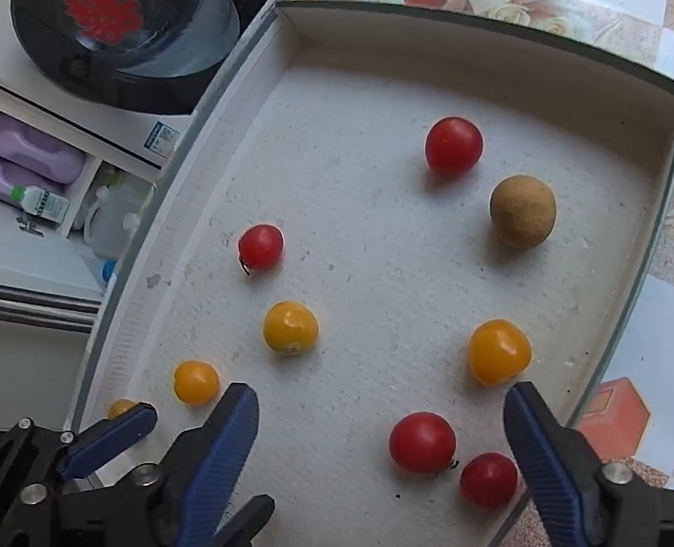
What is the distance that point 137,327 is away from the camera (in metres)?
0.224

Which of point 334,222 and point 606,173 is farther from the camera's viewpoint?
point 334,222

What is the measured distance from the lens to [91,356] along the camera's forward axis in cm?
20.5

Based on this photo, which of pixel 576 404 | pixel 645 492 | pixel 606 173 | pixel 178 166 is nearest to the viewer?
pixel 645 492

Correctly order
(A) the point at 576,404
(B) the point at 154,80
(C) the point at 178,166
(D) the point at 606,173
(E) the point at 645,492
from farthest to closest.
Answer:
1. (B) the point at 154,80
2. (C) the point at 178,166
3. (D) the point at 606,173
4. (A) the point at 576,404
5. (E) the point at 645,492

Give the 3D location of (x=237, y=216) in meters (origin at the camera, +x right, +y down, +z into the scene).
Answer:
(-0.052, -0.030, 0.214)

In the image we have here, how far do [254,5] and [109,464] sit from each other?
555mm

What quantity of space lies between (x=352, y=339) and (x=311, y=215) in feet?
0.199

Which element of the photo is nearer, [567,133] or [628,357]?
[628,357]

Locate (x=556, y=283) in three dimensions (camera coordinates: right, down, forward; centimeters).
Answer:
(7.9, 0.3, 13.7)

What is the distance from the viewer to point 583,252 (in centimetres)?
13.5

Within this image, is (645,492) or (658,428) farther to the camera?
(658,428)

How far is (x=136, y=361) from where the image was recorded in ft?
0.757

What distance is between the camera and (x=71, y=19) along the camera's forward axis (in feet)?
1.481

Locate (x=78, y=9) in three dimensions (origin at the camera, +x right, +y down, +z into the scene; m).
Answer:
(-0.386, -0.380, 0.432)

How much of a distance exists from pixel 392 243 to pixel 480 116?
2.65 inches

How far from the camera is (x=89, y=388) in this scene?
209mm

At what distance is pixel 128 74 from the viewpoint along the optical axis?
66.9 cm

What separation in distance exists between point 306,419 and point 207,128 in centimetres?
15.4

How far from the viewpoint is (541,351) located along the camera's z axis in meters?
0.135

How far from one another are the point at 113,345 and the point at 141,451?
0.065 m

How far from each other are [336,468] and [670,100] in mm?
194

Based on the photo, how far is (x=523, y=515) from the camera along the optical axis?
0.414ft
